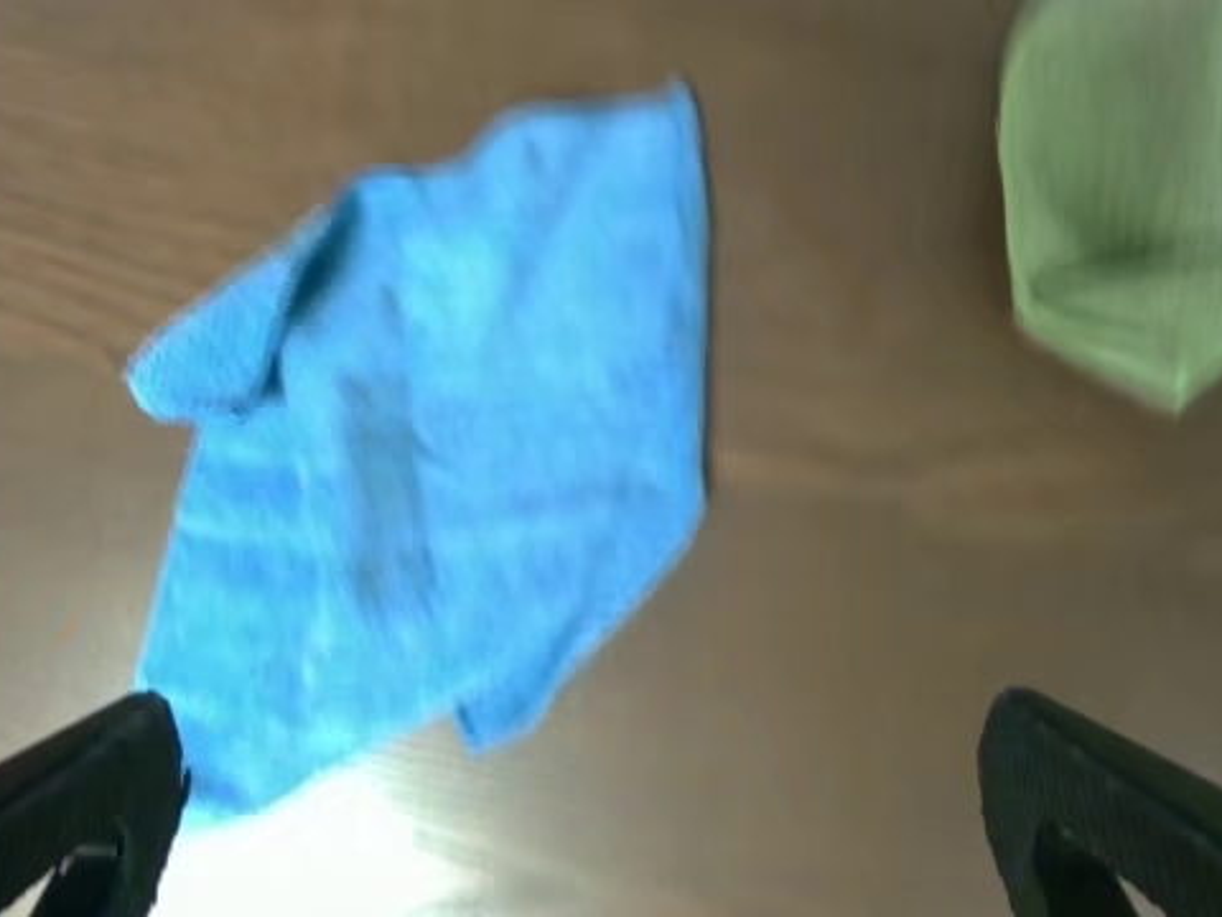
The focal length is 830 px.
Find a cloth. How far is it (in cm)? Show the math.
Position in the image: (431, 378)
Edge pixels: (359, 182), (511, 738)
Size in pixels = sqrt((511 - 359)**2 + (738 - 182)**2) = 576 px
Real size ~ 24.3 cm
Distance from the camera = focal length * real size / size in pixels = 830 * 24.3 / 576 = 35.0 cm
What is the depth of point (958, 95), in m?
0.34
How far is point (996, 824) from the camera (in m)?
0.09
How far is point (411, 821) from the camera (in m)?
0.35
